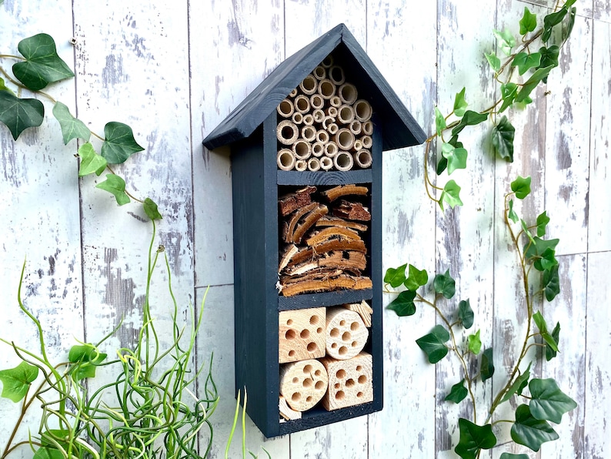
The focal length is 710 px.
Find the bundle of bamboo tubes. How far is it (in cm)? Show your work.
Position in the image: (324, 124)
Opposite edges: (318, 170), (332, 56)
Span in the image = sqrt((332 - 318)^2 + (170 - 56)^2) = 115 px
Real span ≈ 8.5 cm
Depth = focal length * real span / span in the image = 710 * 8.5 / 115 = 52.5 cm
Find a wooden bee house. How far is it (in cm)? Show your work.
Position in the image: (312, 233)
Opposite edges: (296, 430), (327, 33)
Span in the image = sqrt((327 - 296)^2 + (430 - 33)^2) = 398 px
Real span ≈ 29.7 cm
Depth = focal length * real span / span in the image = 710 * 29.7 / 398 = 53.0 cm
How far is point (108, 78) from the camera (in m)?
0.532
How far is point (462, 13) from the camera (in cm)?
67.4
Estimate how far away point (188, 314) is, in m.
0.564
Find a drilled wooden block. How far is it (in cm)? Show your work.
Position in the image: (348, 381)
Opposite edges: (328, 410), (367, 353)
Span in the image = sqrt((367 - 328)^2 + (410 - 353)^2) = 69 px
Real span ≈ 5.3 cm
Depth = focal length * real span / span in the image = 710 * 5.3 / 69 = 54.5 cm
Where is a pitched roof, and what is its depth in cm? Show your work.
Position in the image: (298, 70)
Opposite edges: (203, 141), (391, 88)
Span in the image = sqrt((391 - 203)^2 + (141 - 88)^2) = 195 px
Real span ≈ 14.2 cm
Depth = focal length * real span / span in the image = 710 * 14.2 / 195 = 51.7 cm
